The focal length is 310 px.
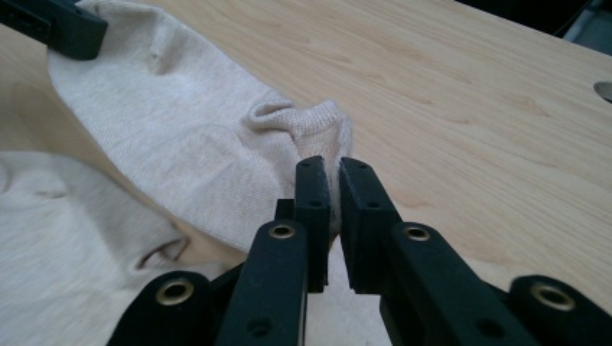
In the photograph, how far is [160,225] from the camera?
6.29 inches

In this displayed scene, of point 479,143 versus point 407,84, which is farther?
point 407,84

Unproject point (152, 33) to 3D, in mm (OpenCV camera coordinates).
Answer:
(-76, -69, 155)

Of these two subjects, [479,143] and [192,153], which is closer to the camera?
[192,153]

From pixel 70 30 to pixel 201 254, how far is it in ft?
0.383

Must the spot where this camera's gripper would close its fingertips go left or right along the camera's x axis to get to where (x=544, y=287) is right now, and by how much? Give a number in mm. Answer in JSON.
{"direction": "right", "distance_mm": 35}

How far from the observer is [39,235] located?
15.1 cm

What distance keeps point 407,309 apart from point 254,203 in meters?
0.054

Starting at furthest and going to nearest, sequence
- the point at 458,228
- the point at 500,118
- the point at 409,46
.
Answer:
the point at 409,46 > the point at 500,118 > the point at 458,228

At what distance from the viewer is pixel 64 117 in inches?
8.30

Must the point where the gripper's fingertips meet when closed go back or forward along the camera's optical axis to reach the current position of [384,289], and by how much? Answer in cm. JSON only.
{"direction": "back", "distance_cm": 3.9}

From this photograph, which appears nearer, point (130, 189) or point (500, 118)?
point (130, 189)

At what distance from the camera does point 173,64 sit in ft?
0.514

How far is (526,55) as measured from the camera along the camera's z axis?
324 mm

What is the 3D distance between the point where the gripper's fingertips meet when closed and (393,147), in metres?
0.118

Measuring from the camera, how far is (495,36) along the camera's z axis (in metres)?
0.347

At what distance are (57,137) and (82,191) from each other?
6.3 cm

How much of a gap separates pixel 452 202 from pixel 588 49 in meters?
0.312

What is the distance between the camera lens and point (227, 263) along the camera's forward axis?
0.501ft

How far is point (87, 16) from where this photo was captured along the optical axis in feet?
0.454

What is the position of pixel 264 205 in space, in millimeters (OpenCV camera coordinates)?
(-13, 10, 98)

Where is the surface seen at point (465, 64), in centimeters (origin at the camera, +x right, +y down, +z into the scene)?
(15.5, -10.5, 30.2)

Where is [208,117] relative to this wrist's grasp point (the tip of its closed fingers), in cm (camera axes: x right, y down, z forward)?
(-4.9, -2.9, 1.7)

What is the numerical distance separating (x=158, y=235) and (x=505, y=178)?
0.214 m

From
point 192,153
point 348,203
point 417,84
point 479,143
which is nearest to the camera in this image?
point 348,203

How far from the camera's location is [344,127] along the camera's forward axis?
0.374ft

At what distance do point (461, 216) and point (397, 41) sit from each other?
0.214 meters
